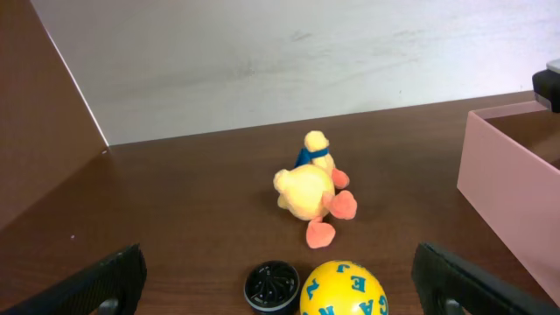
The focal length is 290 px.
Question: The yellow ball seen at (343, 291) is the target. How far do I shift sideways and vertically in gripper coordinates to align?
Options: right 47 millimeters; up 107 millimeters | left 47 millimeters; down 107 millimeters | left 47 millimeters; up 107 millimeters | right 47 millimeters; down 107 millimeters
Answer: right 47 millimeters; down 107 millimeters

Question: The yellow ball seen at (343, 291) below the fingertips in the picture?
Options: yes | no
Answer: yes

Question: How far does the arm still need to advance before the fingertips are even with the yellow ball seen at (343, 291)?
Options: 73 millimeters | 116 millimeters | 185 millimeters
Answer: 73 millimeters

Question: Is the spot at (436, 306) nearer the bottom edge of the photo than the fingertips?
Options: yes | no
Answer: yes

